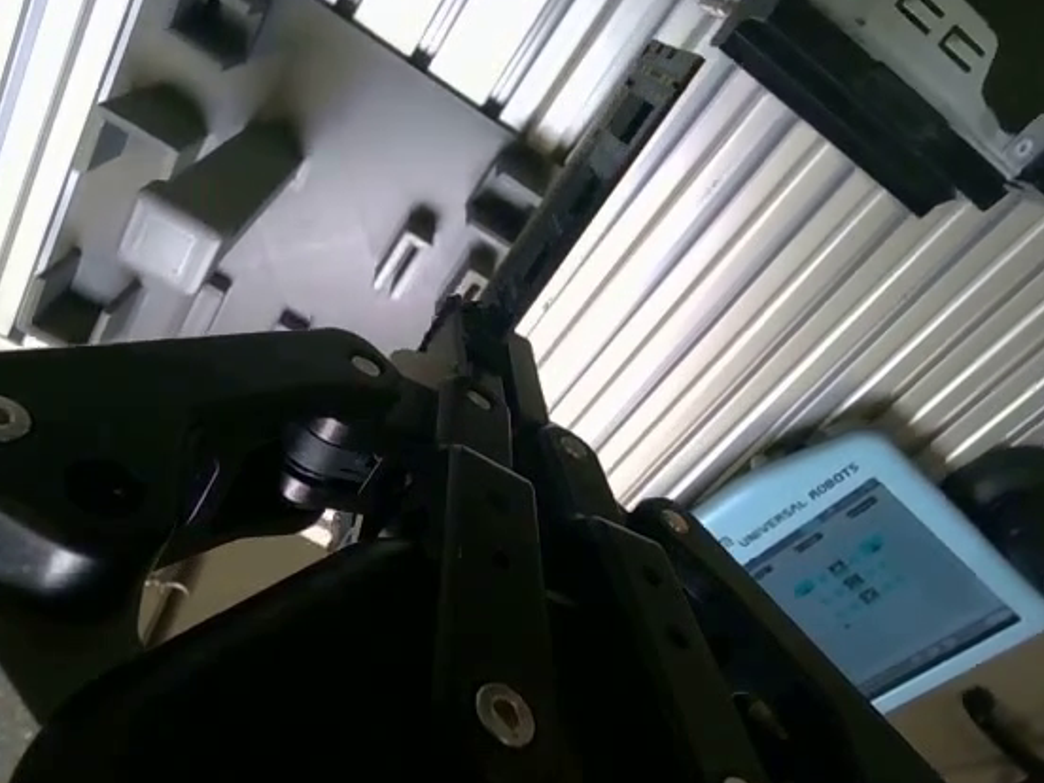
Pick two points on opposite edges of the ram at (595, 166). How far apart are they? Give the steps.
Physical span ≈ 6.0 cm
Endpoints: (500, 304), (677, 50)
Apparent span = √((677 − 500)² + (304 − 50)²) = 310 px
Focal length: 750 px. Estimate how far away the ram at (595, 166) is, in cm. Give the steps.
Distance = focal length × physical span ÷ apparent span = 750 × 6.0 ÷ 310 = 14.5 cm
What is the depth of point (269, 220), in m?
0.38
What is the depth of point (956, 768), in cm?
183.4
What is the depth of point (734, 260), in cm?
38.4
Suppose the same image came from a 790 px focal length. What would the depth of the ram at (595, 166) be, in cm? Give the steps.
Distance = focal length × physical span ÷ apparent span = 790 × 6.0 ÷ 310 = 15.3 cm
